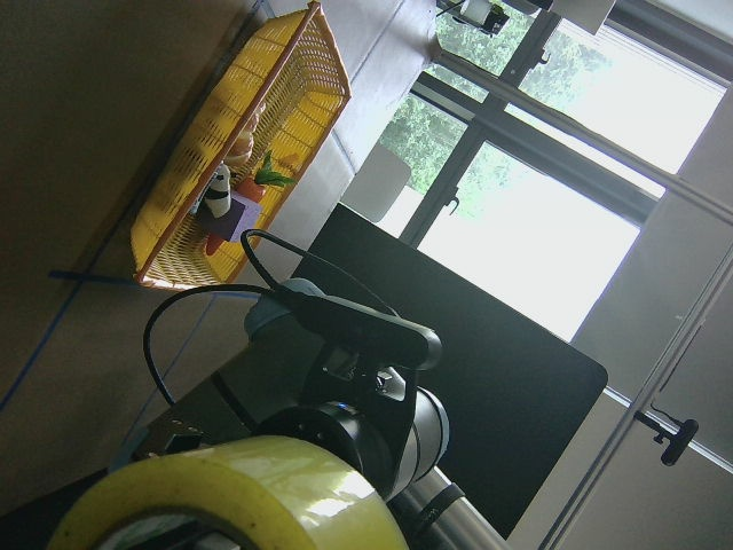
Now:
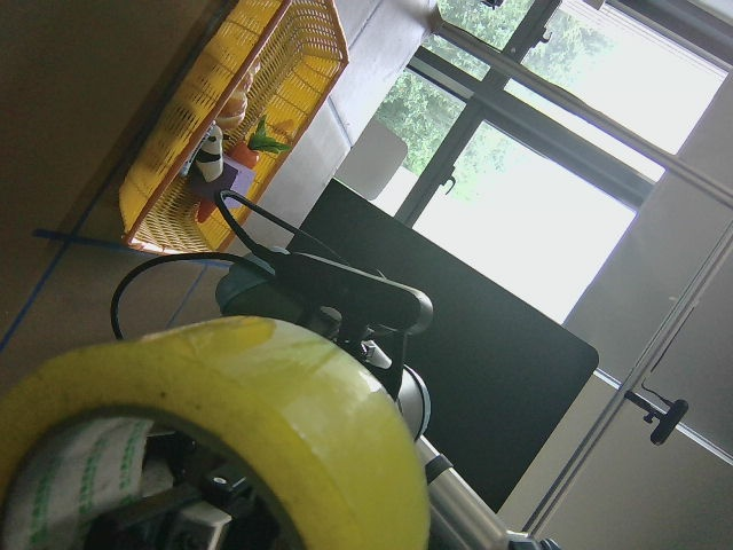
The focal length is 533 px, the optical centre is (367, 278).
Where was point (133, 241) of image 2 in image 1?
[144, 279]
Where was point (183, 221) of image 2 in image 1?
[192, 255]
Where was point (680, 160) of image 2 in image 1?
[681, 180]
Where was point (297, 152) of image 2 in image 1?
[302, 184]
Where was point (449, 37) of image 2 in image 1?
[448, 65]
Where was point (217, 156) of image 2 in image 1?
[224, 193]
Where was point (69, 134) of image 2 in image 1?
[83, 180]
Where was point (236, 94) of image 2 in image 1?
[243, 134]
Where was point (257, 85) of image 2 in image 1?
[262, 123]
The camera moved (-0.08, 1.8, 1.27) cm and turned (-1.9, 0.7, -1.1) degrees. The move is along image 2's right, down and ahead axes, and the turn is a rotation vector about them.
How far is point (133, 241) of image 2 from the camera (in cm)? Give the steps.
Same point in image 1: (144, 279)
Lens distortion: small
With the camera's turn undone = (144, 279) rotated by (1.9, -0.7, 1.1) degrees = (136, 257)
Disparity in y = 257 - 241 = 16 px
Pixels from centre = 257 - 278 = -21 px
Depth = (focal length * move down - pixels from centre * move ahead) / disparity = (533 * 1.8 - (-21) * 1.27) / 16 = (959.4 - (-26.67)) / 16 = 986.07 / 16 = 61.6 cm
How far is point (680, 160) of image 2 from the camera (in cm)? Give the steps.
Same point in image 1: (681, 180)
Lens distortion: small
With the camera's turn undone = (681, 180) rotated by (1.9, -0.7, 1.1) degrees = (676, 168)
Disparity in y = 168 - 160 = 8 px, too small to triangulate
Depth ~ 128.1 cm
